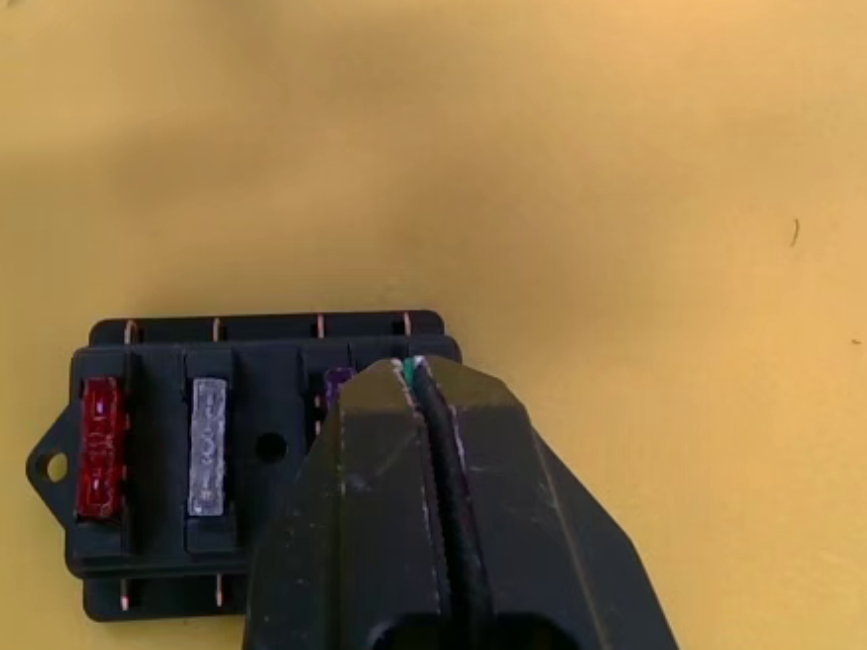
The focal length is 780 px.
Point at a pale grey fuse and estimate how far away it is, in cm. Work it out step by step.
Position in the image: (208, 390)
Edges: (205, 514), (208, 378)
Apparent span = √((208 − 205)² + (514 − 378)²) = 136 px
Real span ≈ 2.2 cm
Depth = focal length × real span / apparent span = 780 × 2.2 / 136 = 12.6 cm
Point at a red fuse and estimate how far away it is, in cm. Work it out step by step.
Position in the image: (101, 429)
Edges: (98, 519), (105, 379)
Apparent span = √((105 − 98)² + (519 − 379)²) = 140 px
Real span ≈ 2.2 cm
Depth = focal length × real span / apparent span = 780 × 2.2 / 140 = 12.3 cm
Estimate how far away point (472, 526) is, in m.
0.064
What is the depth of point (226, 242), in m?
0.148
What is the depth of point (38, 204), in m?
0.152
